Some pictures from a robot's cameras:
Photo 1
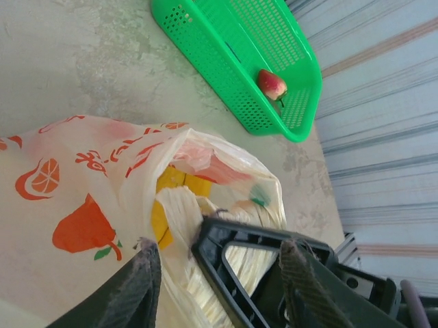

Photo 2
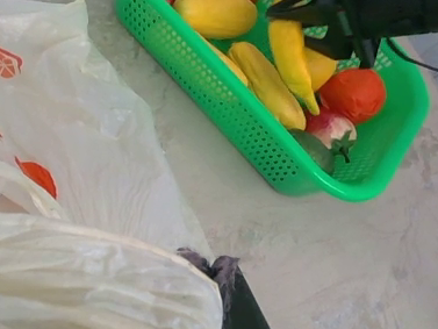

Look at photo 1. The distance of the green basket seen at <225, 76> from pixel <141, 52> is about 13.5 cm.
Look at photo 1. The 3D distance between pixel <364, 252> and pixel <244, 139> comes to 54.1 cm.
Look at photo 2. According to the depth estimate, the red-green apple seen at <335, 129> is 50.4 cm from the camera.
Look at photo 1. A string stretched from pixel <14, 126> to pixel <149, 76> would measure 18.9 cm.
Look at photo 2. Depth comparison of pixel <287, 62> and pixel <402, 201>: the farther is pixel <402, 201>.
